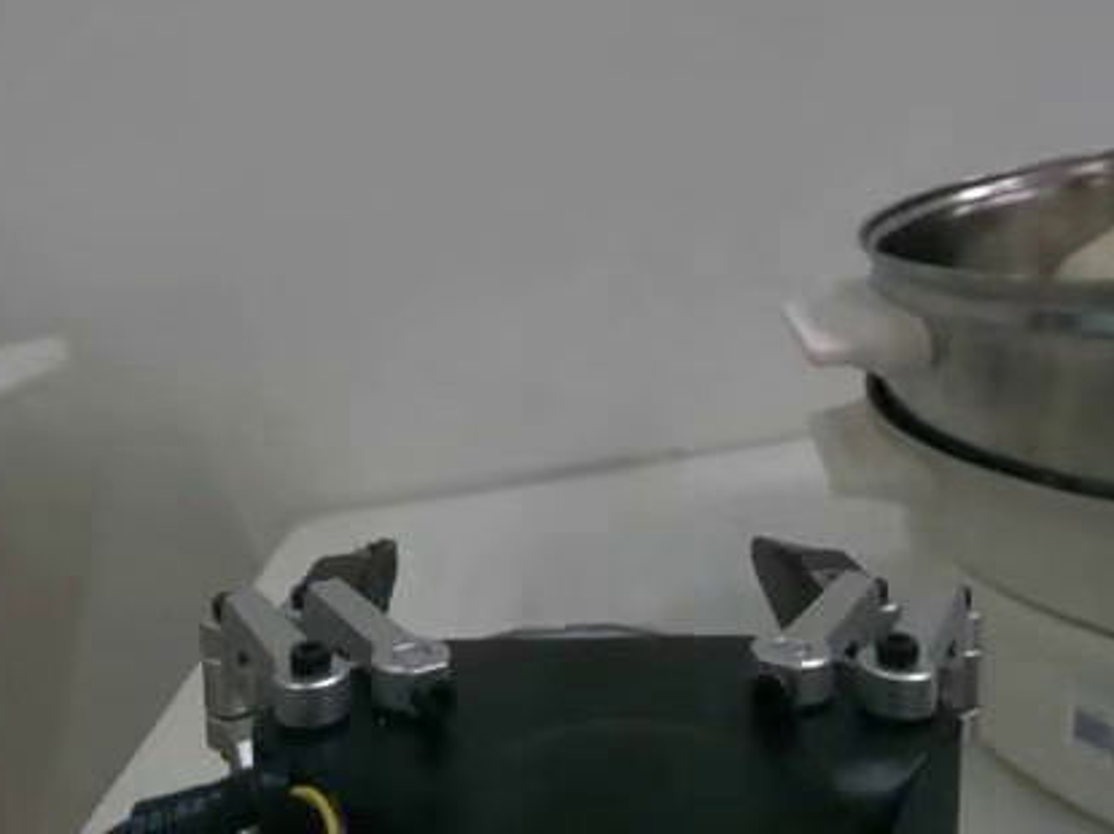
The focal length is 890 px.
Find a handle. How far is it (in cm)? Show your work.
Pixel: (854, 329)
Endpoints: (792, 328), (926, 328)
Apparent span = 926 − 792 = 134 px
True span ≈ 5.3 cm
Distance from the camera = focal length × true span / apparent span = 890 × 5.3 / 134 = 35.2 cm
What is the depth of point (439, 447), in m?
0.77
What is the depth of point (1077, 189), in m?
0.45
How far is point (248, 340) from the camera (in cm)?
75.1
